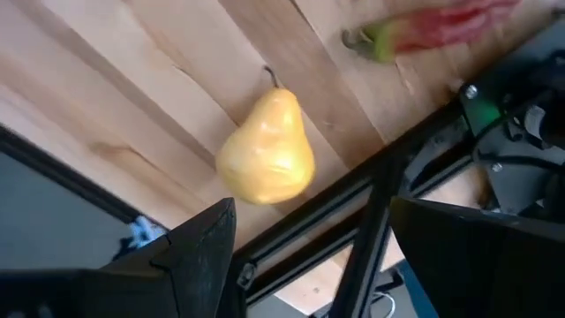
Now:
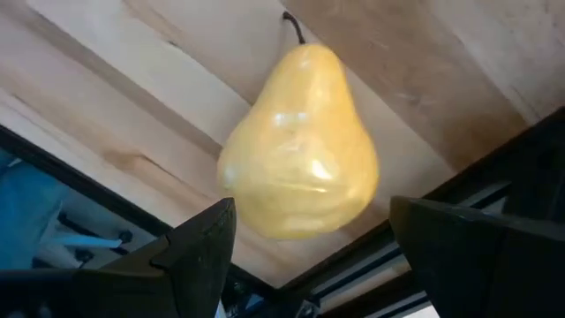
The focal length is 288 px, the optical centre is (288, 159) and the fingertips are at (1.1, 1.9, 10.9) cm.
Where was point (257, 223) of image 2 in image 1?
[247, 192]
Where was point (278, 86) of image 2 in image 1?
[263, 111]
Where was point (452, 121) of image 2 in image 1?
[349, 141]
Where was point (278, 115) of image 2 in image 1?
[262, 129]
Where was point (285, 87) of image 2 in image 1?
[269, 112]
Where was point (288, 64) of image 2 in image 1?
[269, 99]
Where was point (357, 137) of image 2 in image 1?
[304, 146]
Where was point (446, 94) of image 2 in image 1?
[347, 124]
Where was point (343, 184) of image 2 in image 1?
[296, 173]
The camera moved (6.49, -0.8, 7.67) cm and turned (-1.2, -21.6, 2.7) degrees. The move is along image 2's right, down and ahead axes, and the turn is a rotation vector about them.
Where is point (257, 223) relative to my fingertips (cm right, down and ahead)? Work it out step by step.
Match in image 1: (247, 192)
Lens distortion: small
Corrected for the turn = (247, 192) rotated by (1.2, 21.6, -2.7) degrees = (359, 186)
Shift in x = 359 - 257 = 102 px
Pixels from centre = 359 - 288 = 71 px
Depth = (focal length × move right - pixels from centre × move ahead) / shift = (288 × 6.49 - 71 × 7.67) / 102 = (1869.12 - 544.57) / 102 = 1324.55 / 102 = 13.0 cm
Right of the camera = (x - centre x) × depth / focal length = (257 - 288) × 13.0 / 288 = -1.4 cm
Down from the camera = (y - centre y) × depth / focal length = (223 - 159) × 13.0 / 288 = 2.9 cm
Offset = (right, down, depth) - fingertips = (-1.4, 2.9, 13.0) - (1.1, 1.9, 10.9) = (-2.5, 1.0, 2.1) cm
Between the fingers? no
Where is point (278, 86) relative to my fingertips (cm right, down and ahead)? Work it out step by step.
Match in image 1: (263, 111)
Lens distortion: small
Corrected for the turn = (263, 111) rotated by (1.2, 21.6, -2.7) degrees = (372, 101)
Shift in x = 372 - 278 = 94 px
Pixels from centre = 372 - 288 = 84 px
Depth = (focal length × move right - pixels from centre × move ahead) / shift = (288 × 6.49 - 84 × 7.67) / 94 = (1869.12 - 644.28) / 94 = 1224.84 / 94 = 13.0 cm
Right of the camera = (x - centre x) × depth / focal length = (278 - 288) × 13.0 / 288 = -0.5 cm
Down from the camera = (y - centre y) × depth / focal length = (86 - 159) × 13.0 / 288 = -3.3 cm
Offset = (right, down, depth) - fingertips = (-0.5, -3.3, 13.0) - (1.1, 1.9, 10.9) = (-1.6, -5.2, 2.1) cm
Between the fingers? no
